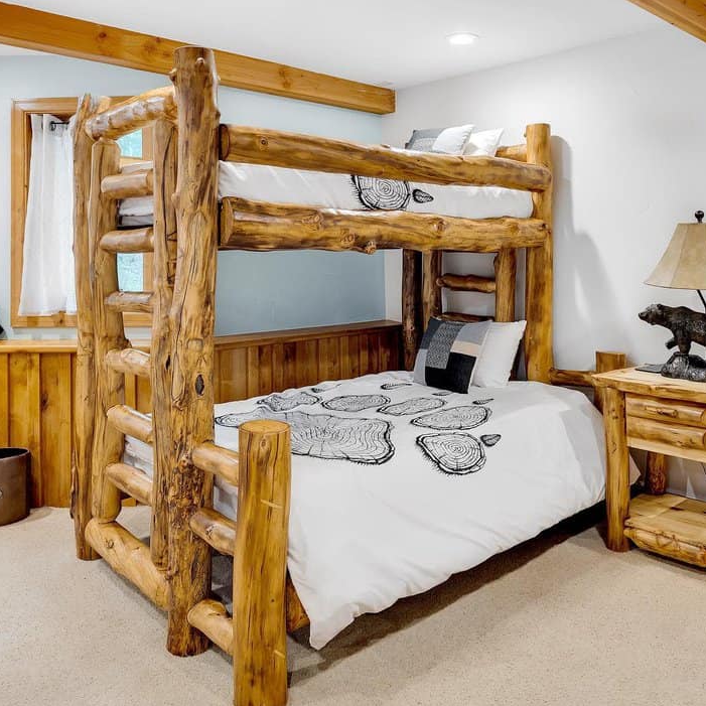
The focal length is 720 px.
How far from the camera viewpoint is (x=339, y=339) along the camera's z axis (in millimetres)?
4368

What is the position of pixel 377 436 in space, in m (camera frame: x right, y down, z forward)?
(0.09, 0.31, 2.66)

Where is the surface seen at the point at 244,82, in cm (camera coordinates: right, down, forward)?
(-58, -143, 388)

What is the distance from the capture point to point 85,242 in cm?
300

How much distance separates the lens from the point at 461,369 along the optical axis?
3.55 meters

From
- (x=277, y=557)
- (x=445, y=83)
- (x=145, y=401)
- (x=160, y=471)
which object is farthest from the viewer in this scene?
(x=445, y=83)

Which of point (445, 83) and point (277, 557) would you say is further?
point (445, 83)

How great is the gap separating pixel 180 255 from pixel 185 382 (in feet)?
1.29

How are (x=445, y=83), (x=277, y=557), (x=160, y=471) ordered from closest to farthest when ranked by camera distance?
(x=277, y=557)
(x=160, y=471)
(x=445, y=83)

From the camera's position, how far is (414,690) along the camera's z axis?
2.07 metres

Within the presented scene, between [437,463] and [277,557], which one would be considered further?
[437,463]

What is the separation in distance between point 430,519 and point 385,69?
2.75 metres

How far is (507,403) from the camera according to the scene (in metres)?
3.22

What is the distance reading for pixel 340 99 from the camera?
171 inches

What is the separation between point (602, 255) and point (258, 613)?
2.59m

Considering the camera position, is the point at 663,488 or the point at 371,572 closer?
the point at 371,572

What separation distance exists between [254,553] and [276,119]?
3078 millimetres

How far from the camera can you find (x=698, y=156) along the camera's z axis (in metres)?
3.28

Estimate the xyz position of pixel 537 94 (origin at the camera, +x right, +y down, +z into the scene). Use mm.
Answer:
(976, -1367, 3871)

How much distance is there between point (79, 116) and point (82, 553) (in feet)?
5.88

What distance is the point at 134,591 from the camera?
8.95 feet

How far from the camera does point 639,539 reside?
119 inches

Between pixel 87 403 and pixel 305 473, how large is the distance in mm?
1201
